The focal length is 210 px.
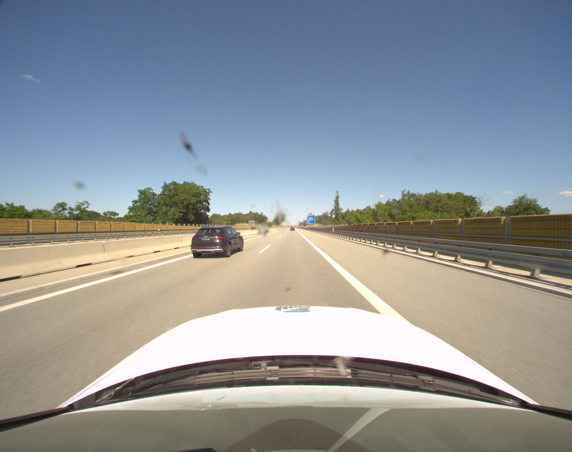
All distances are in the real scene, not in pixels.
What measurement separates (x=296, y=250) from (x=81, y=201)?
43723 millimetres

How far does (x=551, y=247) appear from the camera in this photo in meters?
5.49

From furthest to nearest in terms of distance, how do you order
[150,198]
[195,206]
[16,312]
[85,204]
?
[195,206] > [150,198] > [85,204] > [16,312]

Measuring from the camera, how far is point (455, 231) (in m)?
10.2

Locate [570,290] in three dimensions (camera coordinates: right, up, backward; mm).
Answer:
(5970, -1376, -4549)

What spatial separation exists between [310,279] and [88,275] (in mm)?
6811

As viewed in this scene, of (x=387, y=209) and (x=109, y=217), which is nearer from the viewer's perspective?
(x=109, y=217)

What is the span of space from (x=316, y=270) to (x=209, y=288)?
3.56m

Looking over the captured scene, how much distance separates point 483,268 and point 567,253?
2.04 metres

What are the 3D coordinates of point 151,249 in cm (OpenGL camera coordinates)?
(-732, -131, -1134)

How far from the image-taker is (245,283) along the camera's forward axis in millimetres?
5737

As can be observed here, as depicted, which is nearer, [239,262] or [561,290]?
[561,290]

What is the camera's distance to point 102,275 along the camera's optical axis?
6.95m

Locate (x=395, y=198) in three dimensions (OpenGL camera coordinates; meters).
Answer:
(35.29, 8.50, -71.73)

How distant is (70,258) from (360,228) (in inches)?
910

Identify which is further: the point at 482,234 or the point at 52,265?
the point at 482,234

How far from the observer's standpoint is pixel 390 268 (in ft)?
24.8

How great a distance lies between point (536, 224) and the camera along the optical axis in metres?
6.76

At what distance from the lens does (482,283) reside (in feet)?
17.9

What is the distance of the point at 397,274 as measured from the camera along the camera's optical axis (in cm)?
660

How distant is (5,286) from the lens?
509 centimetres

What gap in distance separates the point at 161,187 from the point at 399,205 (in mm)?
63725

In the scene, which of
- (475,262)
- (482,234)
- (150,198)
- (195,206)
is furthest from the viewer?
(195,206)
